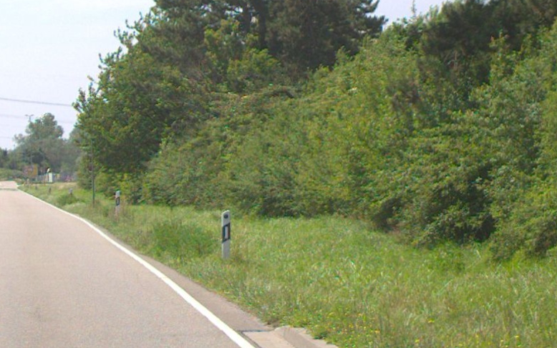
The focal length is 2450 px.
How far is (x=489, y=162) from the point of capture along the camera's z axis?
128 ft

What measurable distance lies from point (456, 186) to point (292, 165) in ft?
87.8

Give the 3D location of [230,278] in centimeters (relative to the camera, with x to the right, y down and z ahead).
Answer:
(-67, 144, 3400)

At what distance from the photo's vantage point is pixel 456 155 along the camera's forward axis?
39548 millimetres

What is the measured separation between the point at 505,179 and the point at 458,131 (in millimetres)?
1181

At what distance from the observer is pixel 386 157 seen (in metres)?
49.6

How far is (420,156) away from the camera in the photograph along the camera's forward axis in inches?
1733

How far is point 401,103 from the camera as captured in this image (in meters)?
50.0

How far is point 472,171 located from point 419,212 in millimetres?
9012

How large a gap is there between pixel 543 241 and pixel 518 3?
26.8ft

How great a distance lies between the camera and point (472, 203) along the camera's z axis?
39.4 meters

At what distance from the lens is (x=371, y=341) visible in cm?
1953

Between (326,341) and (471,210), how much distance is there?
17.5 meters

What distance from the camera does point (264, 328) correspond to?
2472cm

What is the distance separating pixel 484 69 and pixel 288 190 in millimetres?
21766

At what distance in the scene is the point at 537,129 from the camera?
36320 mm

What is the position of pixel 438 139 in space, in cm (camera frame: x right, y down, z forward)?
(277, -58, 4283)

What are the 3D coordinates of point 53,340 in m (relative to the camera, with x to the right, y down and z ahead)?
(-2.12, 1.56, 23.09)
